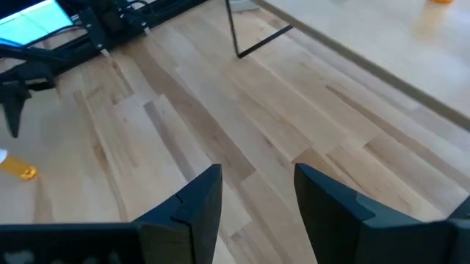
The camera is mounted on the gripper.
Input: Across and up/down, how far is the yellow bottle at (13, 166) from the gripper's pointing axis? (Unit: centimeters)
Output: 34.7 to the left; 11.4 down
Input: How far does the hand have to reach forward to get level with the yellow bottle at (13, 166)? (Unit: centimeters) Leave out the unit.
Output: 21.3
